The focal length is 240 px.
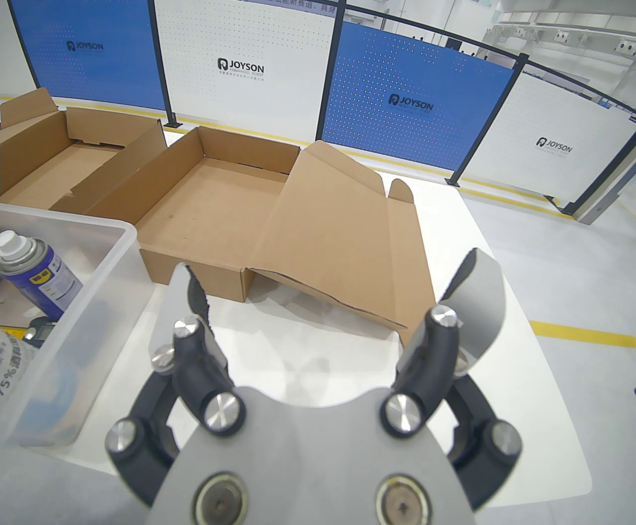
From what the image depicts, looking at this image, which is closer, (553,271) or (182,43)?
(553,271)

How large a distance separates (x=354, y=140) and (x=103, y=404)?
2.555 metres

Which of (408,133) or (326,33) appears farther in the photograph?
(408,133)

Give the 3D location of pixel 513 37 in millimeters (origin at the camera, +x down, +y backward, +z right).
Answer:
(-2171, -2142, 1977)

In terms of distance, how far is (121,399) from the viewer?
21.3 cm

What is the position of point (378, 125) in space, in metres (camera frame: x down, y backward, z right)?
(-1.209, -2.219, 0.583)

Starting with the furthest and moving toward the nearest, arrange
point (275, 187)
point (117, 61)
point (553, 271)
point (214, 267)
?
point (117, 61), point (553, 271), point (275, 187), point (214, 267)

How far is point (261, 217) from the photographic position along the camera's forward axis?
410 mm

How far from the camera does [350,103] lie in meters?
2.116

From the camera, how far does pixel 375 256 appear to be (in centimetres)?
37.2

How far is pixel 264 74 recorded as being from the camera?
2.020 metres

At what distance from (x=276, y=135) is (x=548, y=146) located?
264.1 centimetres

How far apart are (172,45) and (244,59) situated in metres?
0.650

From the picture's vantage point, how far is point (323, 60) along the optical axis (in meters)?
1.904

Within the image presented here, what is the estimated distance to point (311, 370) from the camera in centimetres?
26.2

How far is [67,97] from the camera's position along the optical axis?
2303 millimetres

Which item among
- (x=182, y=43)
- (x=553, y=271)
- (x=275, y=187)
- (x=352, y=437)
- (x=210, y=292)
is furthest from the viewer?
(x=182, y=43)

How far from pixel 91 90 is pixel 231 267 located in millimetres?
3450

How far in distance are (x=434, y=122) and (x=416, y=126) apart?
0.152 metres

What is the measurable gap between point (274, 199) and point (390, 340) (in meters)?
0.312

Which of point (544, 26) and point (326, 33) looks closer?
point (326, 33)

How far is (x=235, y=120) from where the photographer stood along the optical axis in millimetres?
2341

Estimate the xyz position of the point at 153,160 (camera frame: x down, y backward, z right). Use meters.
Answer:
(-0.147, -0.368, -0.261)
